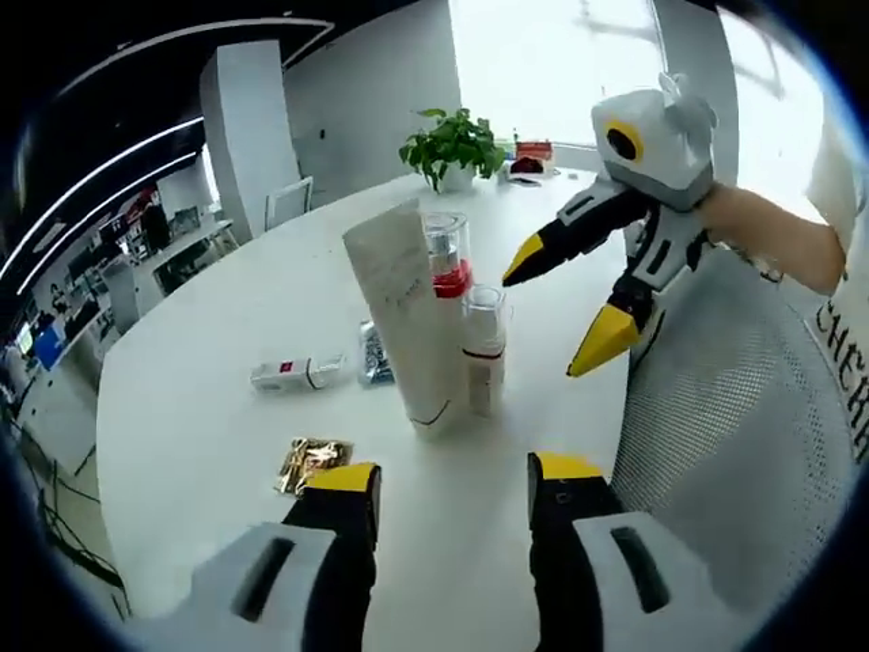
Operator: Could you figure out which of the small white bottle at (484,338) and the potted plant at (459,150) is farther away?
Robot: The potted plant
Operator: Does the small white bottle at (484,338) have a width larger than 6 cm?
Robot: No
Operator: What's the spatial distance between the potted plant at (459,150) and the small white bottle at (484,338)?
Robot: Approximately 89 cm
